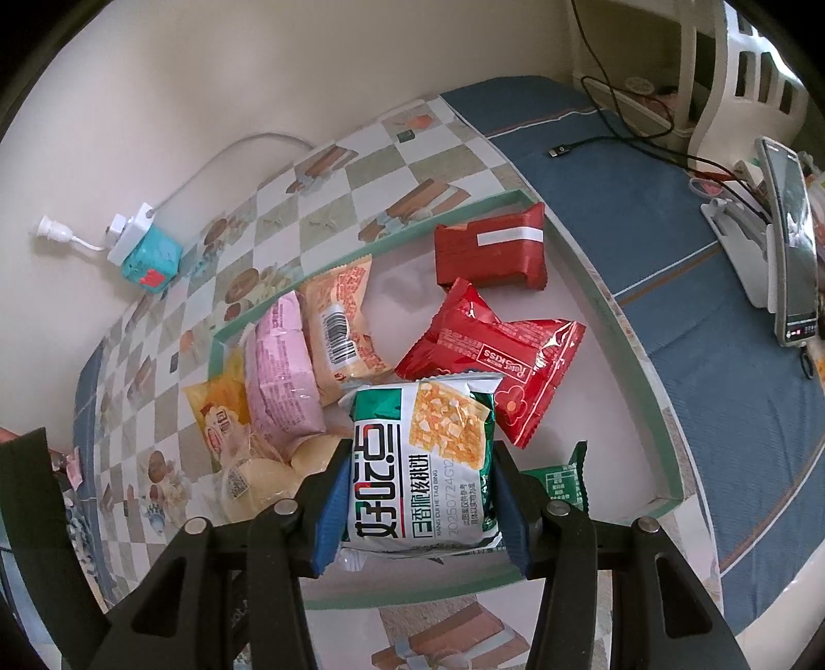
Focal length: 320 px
camera-frame move from the green packet at (422,440) to the dark red box-shaped pack at (499,250): 47 millimetres to the right, 92 millimetres up and 76 millimetres forward
For the red Red Kiss packet at (465,338) to end up where the green packet at (422,440) is, the camera-frame move is 22 millimetres to the left, 37 millimetres down and 54 millimetres back.
